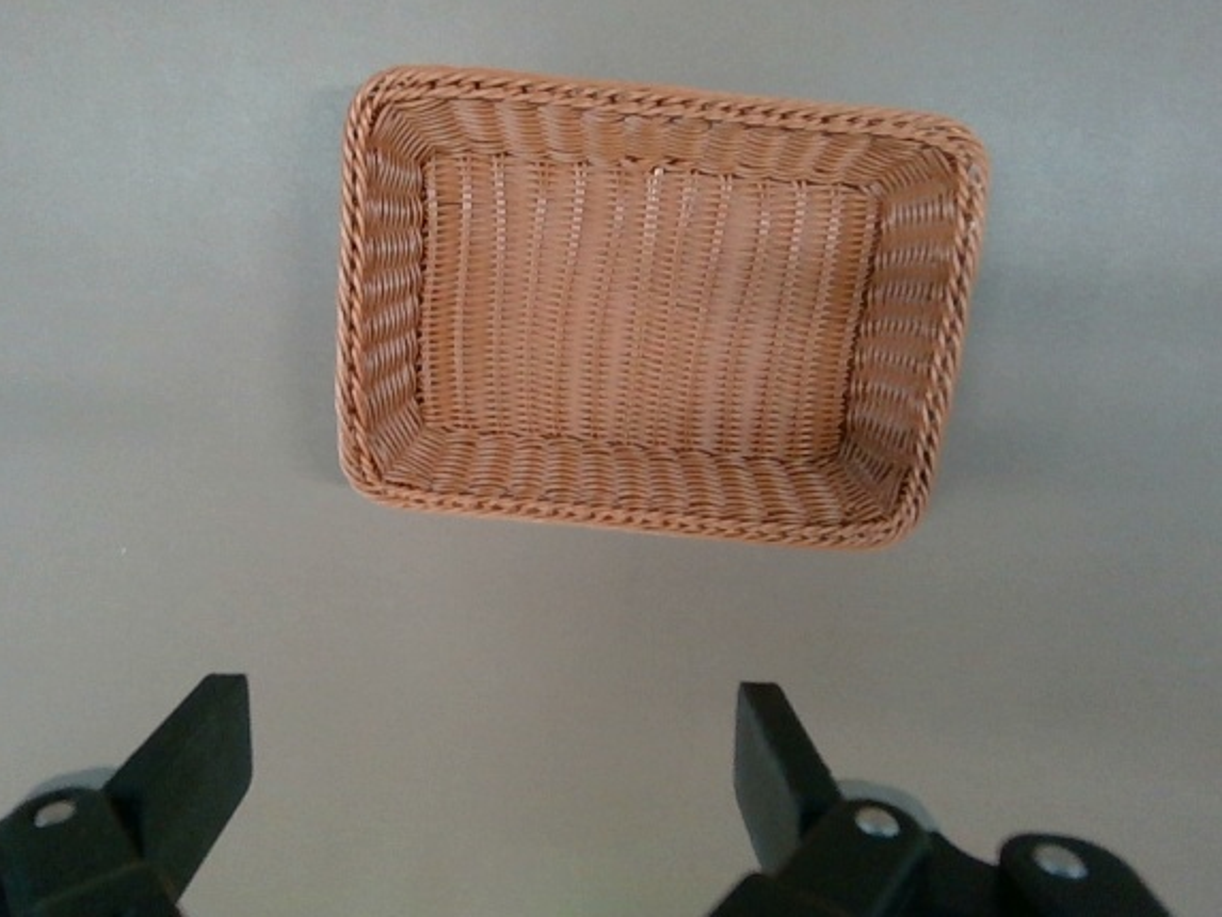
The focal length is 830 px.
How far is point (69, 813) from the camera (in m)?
0.106
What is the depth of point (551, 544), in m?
0.557
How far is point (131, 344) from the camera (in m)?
0.530
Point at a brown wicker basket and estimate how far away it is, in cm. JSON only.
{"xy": [670, 310], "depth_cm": 51.5}
